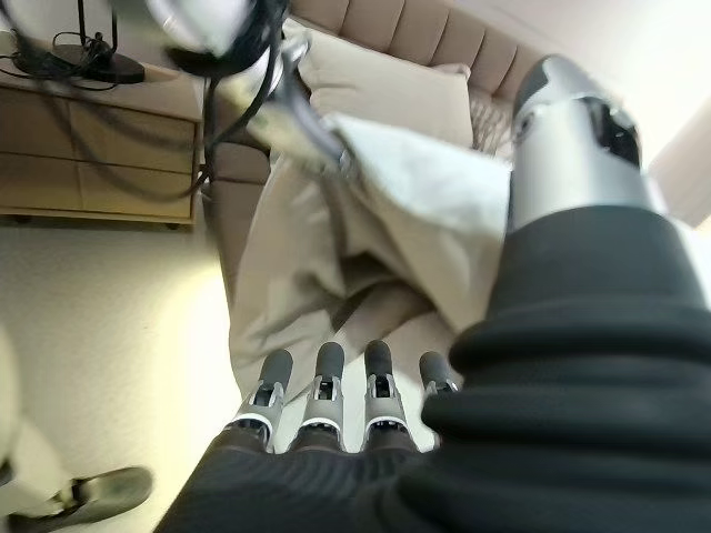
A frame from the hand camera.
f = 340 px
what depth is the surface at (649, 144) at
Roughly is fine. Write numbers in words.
Two hundred thirty-three centimetres
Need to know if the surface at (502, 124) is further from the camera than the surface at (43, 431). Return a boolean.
True
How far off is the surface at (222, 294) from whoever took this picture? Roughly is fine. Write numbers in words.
Ninety-two centimetres
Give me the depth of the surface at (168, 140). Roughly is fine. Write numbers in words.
Ninety centimetres
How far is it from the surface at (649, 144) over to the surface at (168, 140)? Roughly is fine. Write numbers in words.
Two hundred eighty-nine centimetres
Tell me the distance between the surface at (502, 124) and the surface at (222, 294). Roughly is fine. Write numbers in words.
One hundred twelve centimetres
